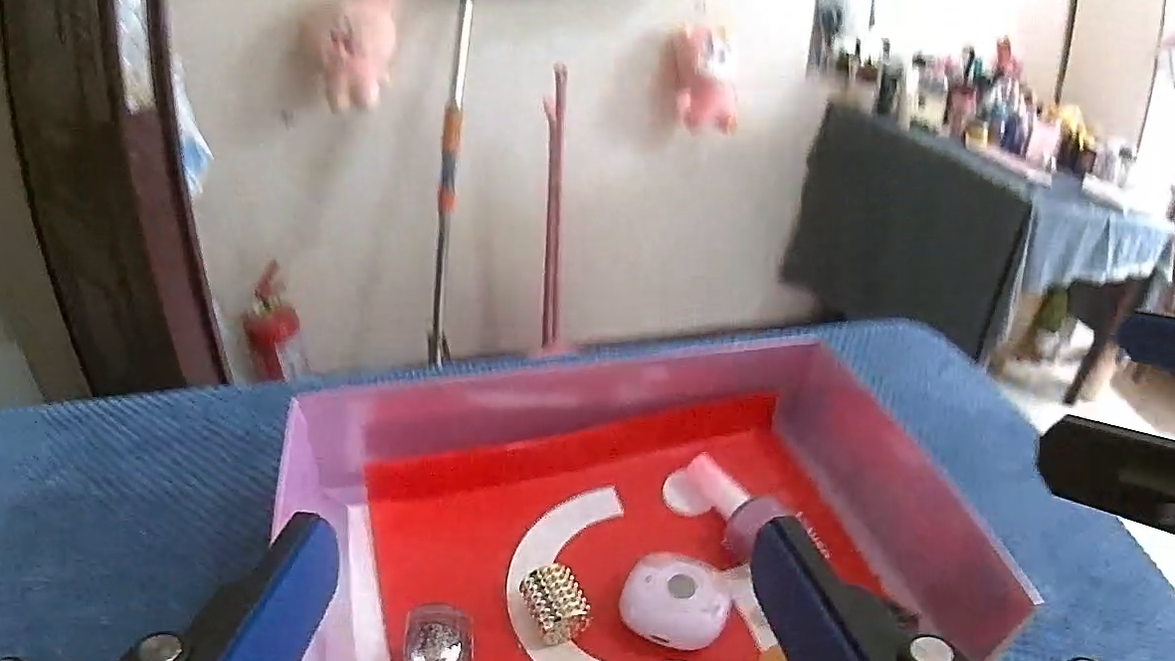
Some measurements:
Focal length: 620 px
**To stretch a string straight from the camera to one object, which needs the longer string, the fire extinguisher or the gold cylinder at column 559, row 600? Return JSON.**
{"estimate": "the fire extinguisher"}

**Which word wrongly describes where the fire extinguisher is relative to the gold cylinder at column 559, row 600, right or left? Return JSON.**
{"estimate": "right"}

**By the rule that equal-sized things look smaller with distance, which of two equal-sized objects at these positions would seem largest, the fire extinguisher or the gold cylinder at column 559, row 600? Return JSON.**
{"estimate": "the gold cylinder"}

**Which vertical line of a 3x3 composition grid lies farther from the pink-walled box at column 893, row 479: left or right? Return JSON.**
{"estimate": "left"}

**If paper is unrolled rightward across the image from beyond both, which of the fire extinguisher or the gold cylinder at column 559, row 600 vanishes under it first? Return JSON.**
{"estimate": "the fire extinguisher"}

